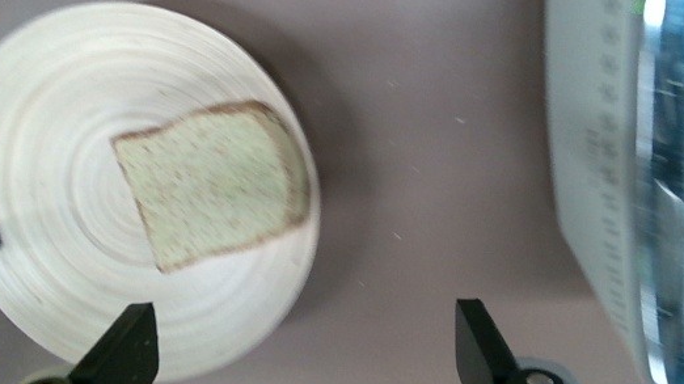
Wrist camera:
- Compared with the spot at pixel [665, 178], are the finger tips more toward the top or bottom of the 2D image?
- The finger tips are closer to the bottom edge than the spot at pixel [665, 178].
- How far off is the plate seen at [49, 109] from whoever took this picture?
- The camera is 0.431 m from the plate seen at [49, 109].
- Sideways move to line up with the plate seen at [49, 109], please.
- For the plate seen at [49, 109]: 0.235 m left.
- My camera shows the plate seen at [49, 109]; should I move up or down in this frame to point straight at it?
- Go up to aim at the plate seen at [49, 109].
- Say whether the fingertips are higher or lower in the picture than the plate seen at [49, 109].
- In the picture, the fingertips appear lower than the plate seen at [49, 109].
